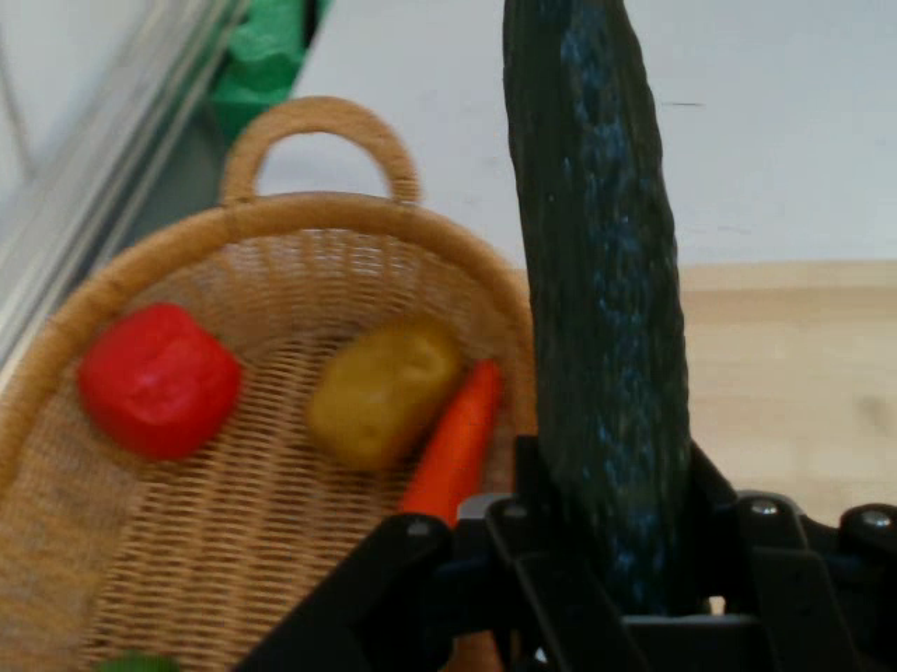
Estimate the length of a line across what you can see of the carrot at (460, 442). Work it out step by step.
Physical span ≈ 2.6 cm
Endpoints: (435, 431), (485, 454)
Span in pixels = √((485 − 435)² + (454 − 431)²) = 55 px
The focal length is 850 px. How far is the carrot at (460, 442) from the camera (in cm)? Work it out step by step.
Distance from the camera = focal length × physical span ÷ span in pixels = 850 × 2.6 ÷ 55 = 40.2 cm
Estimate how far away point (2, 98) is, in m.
0.511
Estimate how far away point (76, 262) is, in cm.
54.7
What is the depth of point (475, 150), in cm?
57.6
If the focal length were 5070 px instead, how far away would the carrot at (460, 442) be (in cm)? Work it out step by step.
Distance from the camera = focal length × physical span ÷ span in pixels = 5070 × 2.6 ÷ 55 = 239.7 cm
